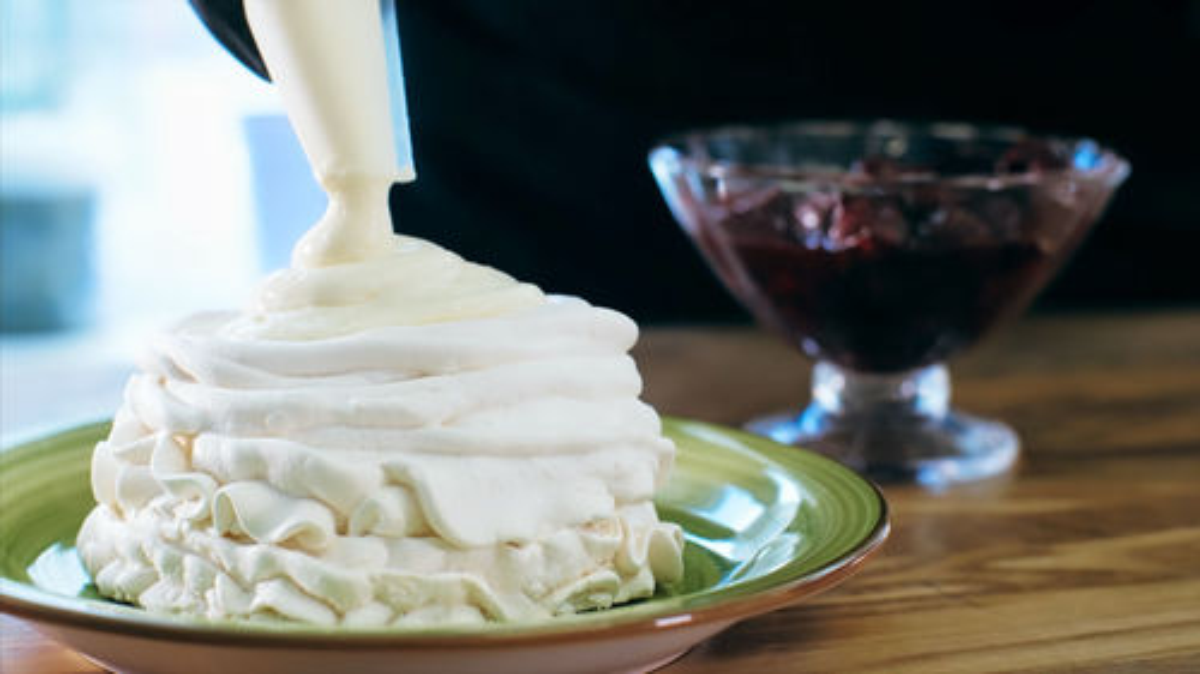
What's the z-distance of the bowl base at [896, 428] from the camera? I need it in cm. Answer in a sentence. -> The range from the camera to the bowl base at [896, 428] is 64.3 cm.
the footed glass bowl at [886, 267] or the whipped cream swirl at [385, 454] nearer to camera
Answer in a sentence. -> Comparing the footed glass bowl at [886, 267] with the whipped cream swirl at [385, 454], the nearer to the camera is the whipped cream swirl.
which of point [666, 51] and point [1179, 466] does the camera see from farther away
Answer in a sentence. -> Checking point [666, 51] against point [1179, 466], the farther from the camera turns out to be point [666, 51].
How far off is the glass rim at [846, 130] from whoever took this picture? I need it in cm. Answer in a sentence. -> In camera coordinates, the glass rim at [846, 130] has a depth of 69.7 cm.
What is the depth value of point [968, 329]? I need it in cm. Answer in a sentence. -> Measured from the camera, point [968, 329] is 63.2 cm away.
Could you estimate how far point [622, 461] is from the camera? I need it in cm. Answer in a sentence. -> From the lens, point [622, 461] is about 47.6 cm away.
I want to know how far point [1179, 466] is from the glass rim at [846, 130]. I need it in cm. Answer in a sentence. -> The distance of point [1179, 466] from the glass rim at [846, 130] is about 14.4 cm.
